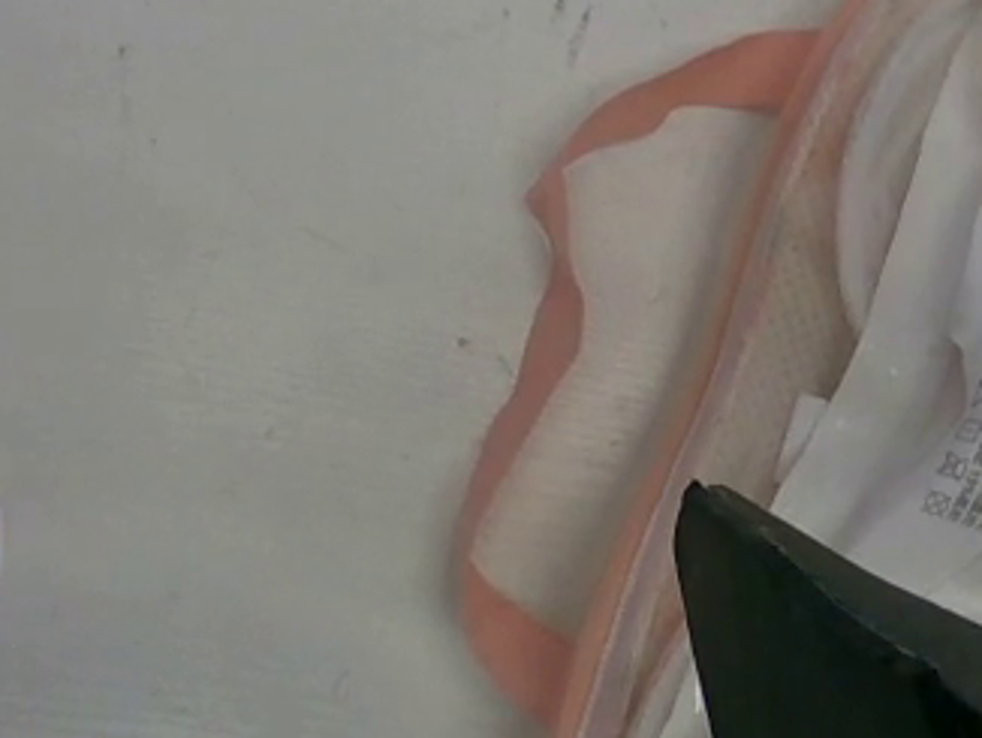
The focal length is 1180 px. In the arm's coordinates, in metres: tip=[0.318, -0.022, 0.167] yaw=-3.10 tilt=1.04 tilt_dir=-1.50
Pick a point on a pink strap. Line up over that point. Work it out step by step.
Pink strap: at (748, 73)
Spot straight below the gripper: (400, 534)
Gap right in the picture ≈ 0.093 m
Gap up in the picture ≈ 0.122 m
Picture right, in the arm's axes = (cos(yaw), sin(yaw)) = (cos(-3.10), sin(-3.10)) = (-0.999, -0.042)
Picture up, in the arm's axes = (-sin(yaw), cos(yaw)) = (0.042, -0.999)
Move = gap right × picture right + gap up × picture up = 0.093 × (-0.999, -0.042) + 0.122 × (0.042, -0.999) = (-0.088, -0.126) m
Target = tip + move = (0.318, -0.022) + (-0.088, -0.126) = (0.230, -0.148) m
Length of the move = √((-0.088)² + (-0.126)²) = 0.154 m
Lined up before moving (within 0.02 m)? 0.154 ≥ 0.02, so no
